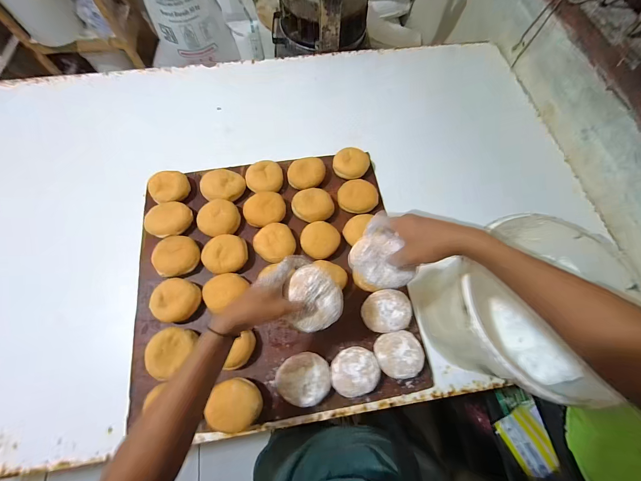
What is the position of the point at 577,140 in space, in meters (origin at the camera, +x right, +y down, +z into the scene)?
(0.652, -0.255, 0.687)

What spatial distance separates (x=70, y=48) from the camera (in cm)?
163.1

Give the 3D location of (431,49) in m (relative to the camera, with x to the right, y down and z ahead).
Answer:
(0.365, -0.630, 0.892)

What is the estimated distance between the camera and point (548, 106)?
0.742 metres

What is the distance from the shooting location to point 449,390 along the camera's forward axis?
20.61 inches

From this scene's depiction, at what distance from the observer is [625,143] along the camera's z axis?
0.594 metres

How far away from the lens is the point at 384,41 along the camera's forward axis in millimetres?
1334

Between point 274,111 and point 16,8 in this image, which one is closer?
point 274,111

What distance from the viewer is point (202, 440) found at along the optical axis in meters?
0.482

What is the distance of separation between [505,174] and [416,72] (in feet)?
1.613

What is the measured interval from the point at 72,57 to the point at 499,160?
257.3 cm

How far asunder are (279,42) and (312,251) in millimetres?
876

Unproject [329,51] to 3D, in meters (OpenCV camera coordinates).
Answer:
(0.029, -0.614, 0.877)

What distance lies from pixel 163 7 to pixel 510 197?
1.900m

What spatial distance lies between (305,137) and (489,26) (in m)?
0.723

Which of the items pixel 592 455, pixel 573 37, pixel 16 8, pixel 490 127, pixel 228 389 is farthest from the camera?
pixel 16 8

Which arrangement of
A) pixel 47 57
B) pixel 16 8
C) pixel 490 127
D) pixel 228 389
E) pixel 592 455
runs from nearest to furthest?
pixel 228 389, pixel 592 455, pixel 490 127, pixel 16 8, pixel 47 57

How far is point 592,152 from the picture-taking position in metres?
0.658

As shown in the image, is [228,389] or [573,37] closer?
[228,389]

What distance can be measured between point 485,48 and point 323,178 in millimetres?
696

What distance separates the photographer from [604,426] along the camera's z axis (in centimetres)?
50.5

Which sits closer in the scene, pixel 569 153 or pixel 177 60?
pixel 569 153

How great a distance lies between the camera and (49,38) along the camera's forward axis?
1543 millimetres
